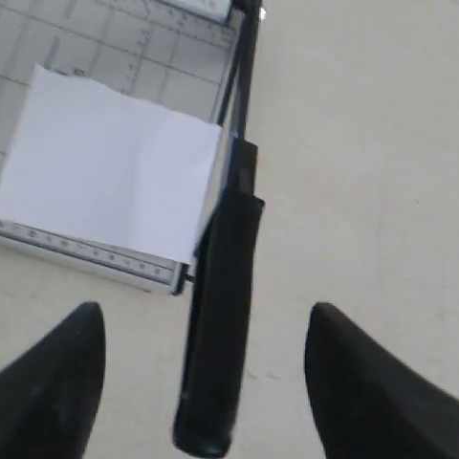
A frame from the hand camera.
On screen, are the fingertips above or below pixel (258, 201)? Below
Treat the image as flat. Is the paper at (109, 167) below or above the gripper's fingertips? Above
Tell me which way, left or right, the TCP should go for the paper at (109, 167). left
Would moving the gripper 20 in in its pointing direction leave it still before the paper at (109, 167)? Nope
